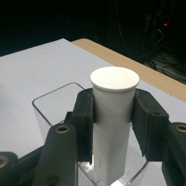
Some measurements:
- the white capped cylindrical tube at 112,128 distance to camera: 0.10 meters
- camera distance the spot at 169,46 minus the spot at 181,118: 1.50 meters
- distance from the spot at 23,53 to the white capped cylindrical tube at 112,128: 0.47 meters
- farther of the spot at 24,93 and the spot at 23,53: the spot at 23,53
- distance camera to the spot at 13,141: 0.26 meters
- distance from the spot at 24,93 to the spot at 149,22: 1.61 meters
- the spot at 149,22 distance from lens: 1.63 meters
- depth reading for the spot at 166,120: 0.07 meters
